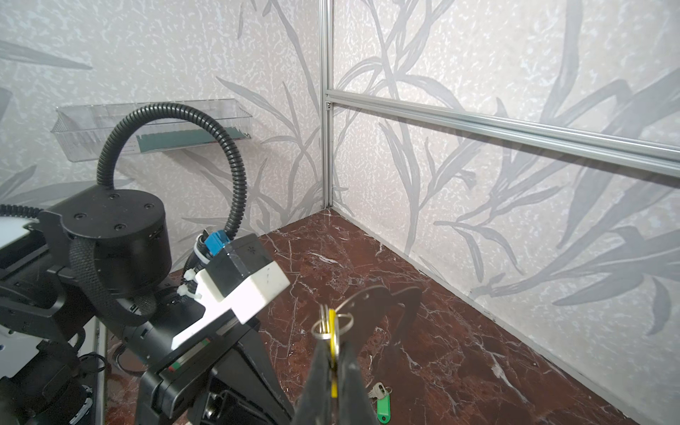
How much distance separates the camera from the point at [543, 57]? around 15.5 in
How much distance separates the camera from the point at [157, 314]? around 7.7 in
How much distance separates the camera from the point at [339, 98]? around 30.1 in
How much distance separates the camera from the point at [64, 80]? around 18.6 in
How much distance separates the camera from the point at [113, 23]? around 19.0 in
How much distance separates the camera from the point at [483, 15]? around 17.3 in
